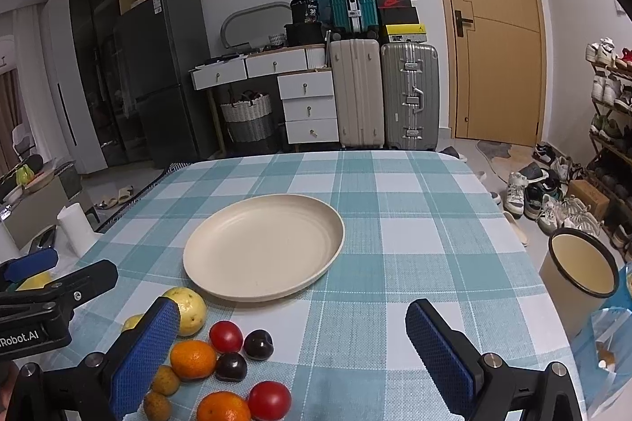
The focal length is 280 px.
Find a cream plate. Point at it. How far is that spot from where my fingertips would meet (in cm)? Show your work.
Where the fingertips would meet: at (295, 302), depth ≈ 12.9 cm
Cream plate: at (263, 248), depth ≈ 34.2 cm
Ahead = object depth - fingertip depth = 34.2 - 12.9 = 21.3 cm
Right of the fingertips ≈ -3.8 cm
Down from the fingertips ≈ -0.9 cm
Total distance = √(ahead² + right² + down²) = √(21.3² + (-3.8)² + (-0.9)²) = 21.7 cm
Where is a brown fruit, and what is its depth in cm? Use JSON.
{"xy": [157, 408], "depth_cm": 16.1}
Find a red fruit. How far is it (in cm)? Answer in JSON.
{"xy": [269, 400], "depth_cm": 16.2}
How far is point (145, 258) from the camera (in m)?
0.365
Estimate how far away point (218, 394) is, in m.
0.164
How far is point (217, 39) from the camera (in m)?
1.861
